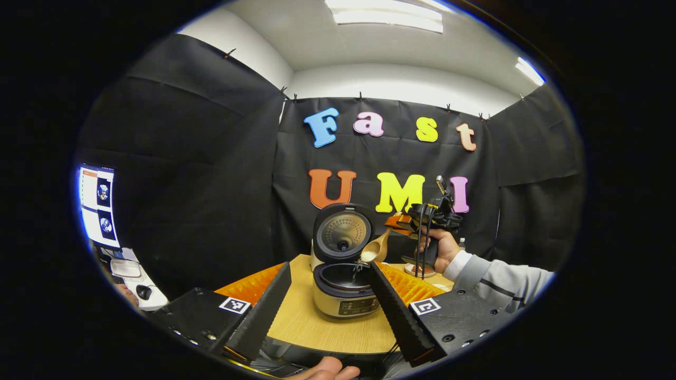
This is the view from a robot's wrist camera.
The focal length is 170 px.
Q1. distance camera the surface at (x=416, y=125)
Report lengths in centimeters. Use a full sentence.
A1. From the lens, the surface at (x=416, y=125) is about 105.0 centimeters away.

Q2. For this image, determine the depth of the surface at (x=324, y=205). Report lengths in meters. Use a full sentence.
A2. The distance between the lens and the surface at (x=324, y=205) is 1.091 meters.

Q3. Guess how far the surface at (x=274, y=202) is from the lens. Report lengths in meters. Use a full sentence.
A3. In camera coordinates, the surface at (x=274, y=202) has a depth of 1.117 meters.

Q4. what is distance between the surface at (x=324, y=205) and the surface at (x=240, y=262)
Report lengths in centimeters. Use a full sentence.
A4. The vector from the surface at (x=324, y=205) to the surface at (x=240, y=262) has a length of 71.5 centimeters.

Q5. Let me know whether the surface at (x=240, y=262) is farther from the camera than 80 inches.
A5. no

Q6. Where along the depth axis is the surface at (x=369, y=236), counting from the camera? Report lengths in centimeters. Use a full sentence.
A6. The camera sees the surface at (x=369, y=236) at a depth of 60.2 centimeters.

